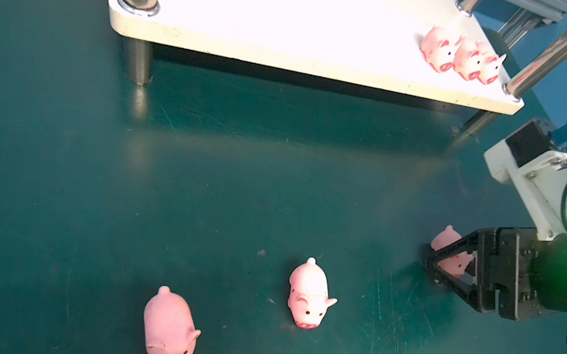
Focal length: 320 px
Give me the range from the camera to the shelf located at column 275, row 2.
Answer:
Somewhere near 34.1 cm.
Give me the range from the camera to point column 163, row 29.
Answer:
Somewhere near 26.7 cm.
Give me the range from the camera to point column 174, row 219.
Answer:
Somewhere near 25.4 cm.
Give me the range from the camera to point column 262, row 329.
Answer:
Somewhere near 23.4 cm.
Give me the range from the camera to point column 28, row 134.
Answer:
Somewhere near 24.6 cm.
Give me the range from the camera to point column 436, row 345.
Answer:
Somewhere near 28.6 cm.
